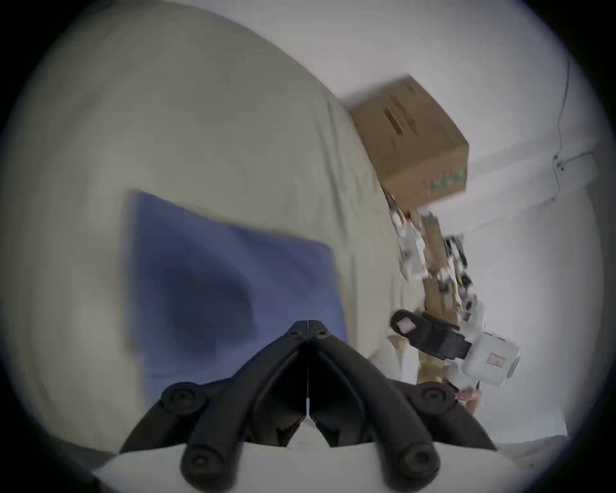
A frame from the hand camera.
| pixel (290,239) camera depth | 22.8 cm |
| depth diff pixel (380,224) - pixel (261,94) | 29.5 cm |
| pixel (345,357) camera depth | 6.8 cm |
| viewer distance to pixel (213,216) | 16.4 cm |
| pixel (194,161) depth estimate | 15.6 cm |
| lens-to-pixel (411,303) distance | 66.0 cm |
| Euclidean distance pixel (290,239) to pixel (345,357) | 17.3 cm |
